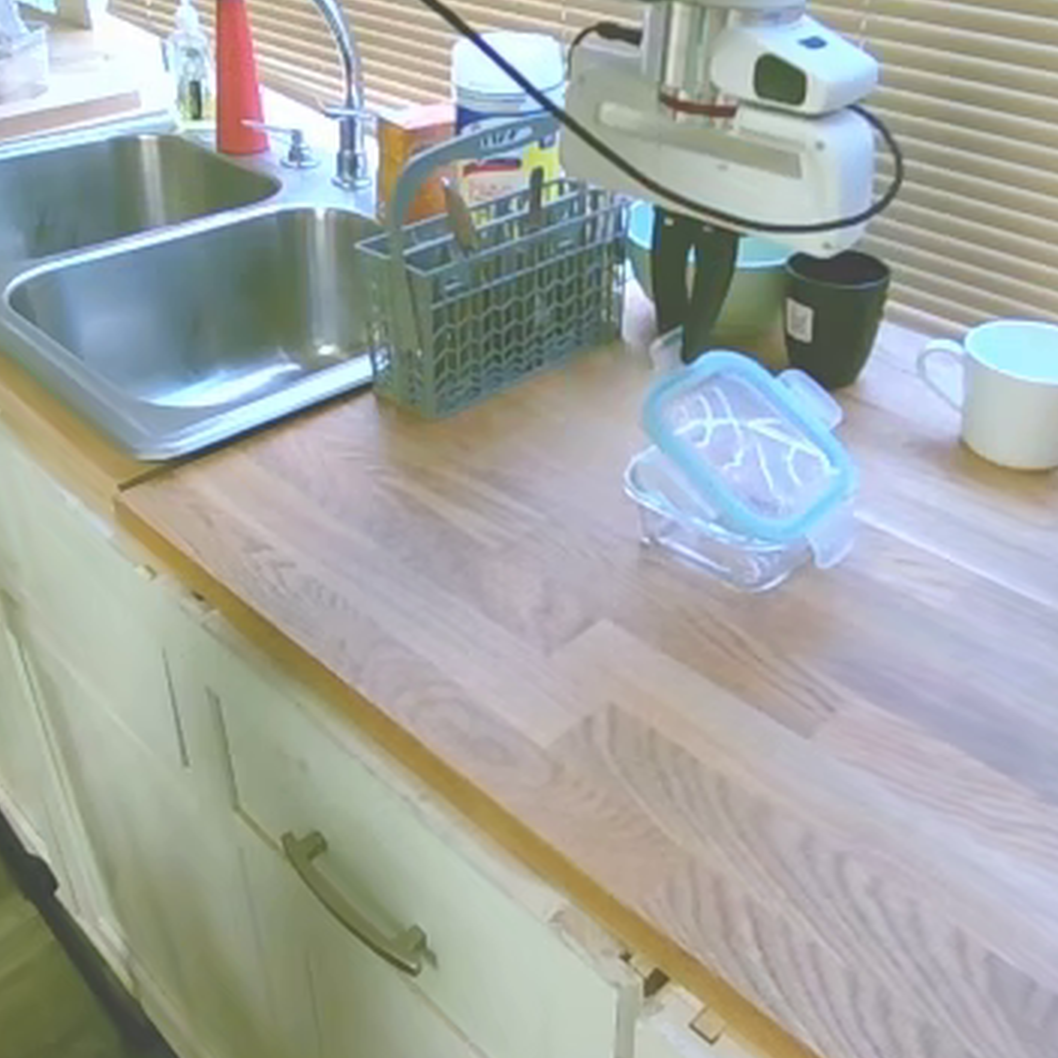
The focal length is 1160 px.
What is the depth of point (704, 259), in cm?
70.0
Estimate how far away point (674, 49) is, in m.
0.622
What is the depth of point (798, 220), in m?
0.640
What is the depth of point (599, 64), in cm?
69.1
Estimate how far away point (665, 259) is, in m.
0.720
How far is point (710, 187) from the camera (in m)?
0.670
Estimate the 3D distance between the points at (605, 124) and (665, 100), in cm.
5.6
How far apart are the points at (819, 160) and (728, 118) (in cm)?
6.0
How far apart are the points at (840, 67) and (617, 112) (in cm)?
14.7
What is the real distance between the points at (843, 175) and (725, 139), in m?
0.077
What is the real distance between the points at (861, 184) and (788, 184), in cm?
3.8
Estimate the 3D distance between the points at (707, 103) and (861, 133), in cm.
8.5
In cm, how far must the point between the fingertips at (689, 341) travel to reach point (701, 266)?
6.1
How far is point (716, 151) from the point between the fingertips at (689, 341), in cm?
13.4
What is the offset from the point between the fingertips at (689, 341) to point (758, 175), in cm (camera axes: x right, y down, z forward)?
2.8, -8.6, -10.0
